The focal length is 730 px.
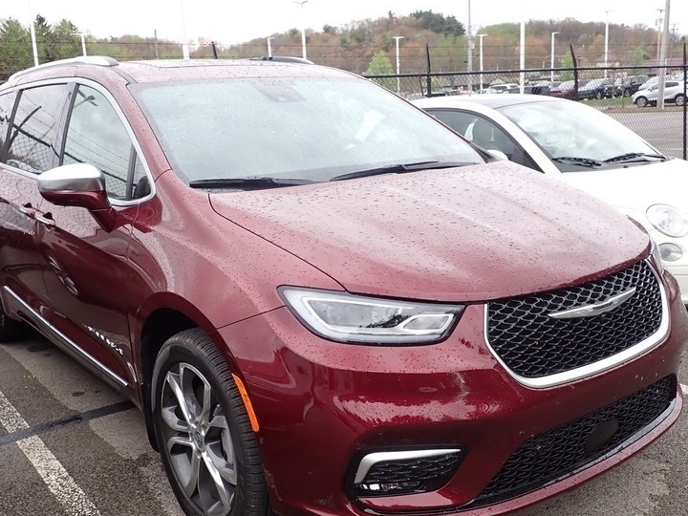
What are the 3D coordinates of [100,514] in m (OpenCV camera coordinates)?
(-0.98, 1.03, 2.92)

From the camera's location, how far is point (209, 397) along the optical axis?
8.24 ft

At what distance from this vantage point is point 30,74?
14.3 ft

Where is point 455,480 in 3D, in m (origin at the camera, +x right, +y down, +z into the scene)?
(0.33, 0.66, 2.19)

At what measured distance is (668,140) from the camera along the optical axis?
16.0m

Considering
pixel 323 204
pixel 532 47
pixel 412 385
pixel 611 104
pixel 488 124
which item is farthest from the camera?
pixel 532 47

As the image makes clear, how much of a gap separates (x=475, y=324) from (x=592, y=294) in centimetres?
46

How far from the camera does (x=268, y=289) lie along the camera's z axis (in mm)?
2255

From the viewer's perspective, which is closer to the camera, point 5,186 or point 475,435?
point 475,435

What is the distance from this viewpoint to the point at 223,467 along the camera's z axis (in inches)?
99.5

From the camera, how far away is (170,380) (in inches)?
106

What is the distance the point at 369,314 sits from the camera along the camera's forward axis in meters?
2.17

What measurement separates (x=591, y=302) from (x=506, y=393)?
17.7 inches

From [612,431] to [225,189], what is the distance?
5.27 feet

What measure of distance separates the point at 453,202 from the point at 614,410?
92 cm

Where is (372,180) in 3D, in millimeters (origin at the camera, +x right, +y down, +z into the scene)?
(113, -316, 2982)

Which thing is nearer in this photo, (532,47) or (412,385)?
(412,385)

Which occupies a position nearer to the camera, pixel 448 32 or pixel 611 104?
pixel 611 104

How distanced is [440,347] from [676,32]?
51052 mm

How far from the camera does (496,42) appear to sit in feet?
200

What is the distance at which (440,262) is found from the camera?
2295 mm

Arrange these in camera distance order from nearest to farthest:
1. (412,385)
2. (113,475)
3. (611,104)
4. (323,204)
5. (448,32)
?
(412,385), (323,204), (113,475), (611,104), (448,32)

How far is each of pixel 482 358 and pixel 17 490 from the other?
218 cm
